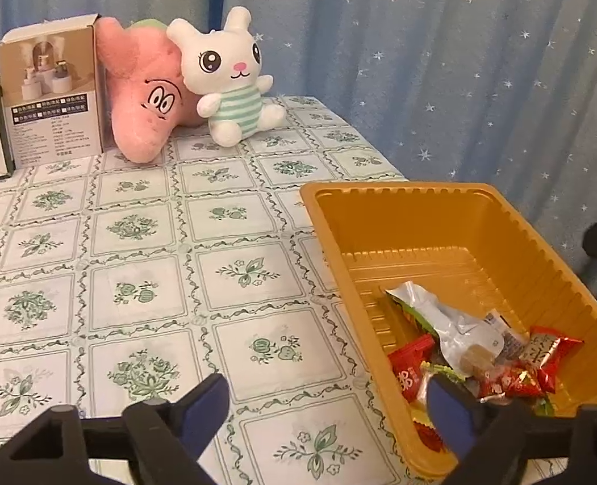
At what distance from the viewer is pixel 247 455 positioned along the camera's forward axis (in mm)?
247

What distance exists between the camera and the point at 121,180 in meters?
0.491

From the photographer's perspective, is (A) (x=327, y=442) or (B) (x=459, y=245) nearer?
(A) (x=327, y=442)

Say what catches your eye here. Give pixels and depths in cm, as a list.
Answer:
- white packet [446,320]: 31.1 cm
- orange plastic tray [466,209]: 43.2 cm
- green-patterned tablecloth [57,289]: 34.3 cm
- pink star plush [142,101]: 52.4 cm
- white bunny plush [227,73]: 52.6 cm
- small printed box [51,96]: 47.3 cm

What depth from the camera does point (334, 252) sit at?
1.037 ft

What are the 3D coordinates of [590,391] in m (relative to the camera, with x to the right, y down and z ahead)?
(0.240, 0.119, 0.273)

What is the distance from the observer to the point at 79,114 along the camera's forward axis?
50.5cm

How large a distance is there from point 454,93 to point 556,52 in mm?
299

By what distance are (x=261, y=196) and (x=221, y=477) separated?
31.9 cm

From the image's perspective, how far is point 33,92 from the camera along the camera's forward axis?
1.505 ft

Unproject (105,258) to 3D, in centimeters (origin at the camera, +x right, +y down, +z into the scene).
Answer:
(-18.5, 1.2, 37.8)

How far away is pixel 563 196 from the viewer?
1.002m

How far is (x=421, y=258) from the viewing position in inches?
16.72

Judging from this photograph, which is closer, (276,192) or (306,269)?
(306,269)

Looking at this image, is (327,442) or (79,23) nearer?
(327,442)

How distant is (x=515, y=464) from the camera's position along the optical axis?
0.066 meters

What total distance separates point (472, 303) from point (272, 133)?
39.4 centimetres

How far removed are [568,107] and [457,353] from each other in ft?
3.080
